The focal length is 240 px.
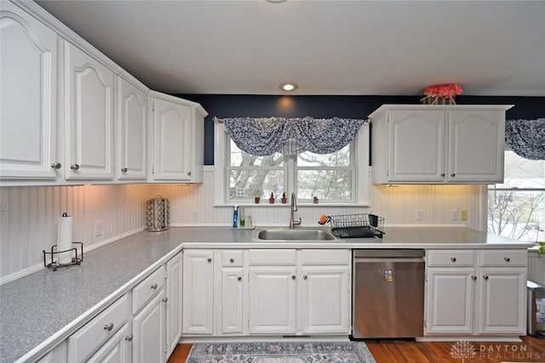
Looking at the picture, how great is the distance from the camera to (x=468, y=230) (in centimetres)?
252

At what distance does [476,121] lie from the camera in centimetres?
232

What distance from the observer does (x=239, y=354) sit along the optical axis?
197cm

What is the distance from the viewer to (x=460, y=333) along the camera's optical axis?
2072 mm

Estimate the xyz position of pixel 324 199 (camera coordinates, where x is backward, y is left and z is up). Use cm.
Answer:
(-277, -61, -21)

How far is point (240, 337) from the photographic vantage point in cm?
209

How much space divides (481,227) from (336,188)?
63.5 inches

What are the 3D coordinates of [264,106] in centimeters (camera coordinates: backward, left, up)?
(-268, 9, 84)

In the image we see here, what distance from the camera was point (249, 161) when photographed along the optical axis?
109 inches

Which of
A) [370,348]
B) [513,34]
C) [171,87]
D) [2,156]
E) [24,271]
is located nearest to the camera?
[2,156]

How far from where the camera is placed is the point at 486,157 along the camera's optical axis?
7.61ft

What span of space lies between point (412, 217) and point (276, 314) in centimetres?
181

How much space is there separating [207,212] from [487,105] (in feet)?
9.84

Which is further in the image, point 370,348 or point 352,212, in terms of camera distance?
point 352,212

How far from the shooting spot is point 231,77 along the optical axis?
224cm

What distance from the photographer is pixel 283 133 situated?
8.47 ft

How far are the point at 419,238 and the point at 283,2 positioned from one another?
84.8 inches

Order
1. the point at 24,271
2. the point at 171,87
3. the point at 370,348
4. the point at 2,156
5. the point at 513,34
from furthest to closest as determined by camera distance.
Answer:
the point at 171,87
the point at 370,348
the point at 513,34
the point at 24,271
the point at 2,156

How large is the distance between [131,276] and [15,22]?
4.11 feet

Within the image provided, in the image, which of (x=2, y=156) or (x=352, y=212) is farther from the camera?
(x=352, y=212)

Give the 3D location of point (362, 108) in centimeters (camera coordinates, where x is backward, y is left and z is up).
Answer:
(-270, -101, 82)

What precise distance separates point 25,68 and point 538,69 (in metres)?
3.54
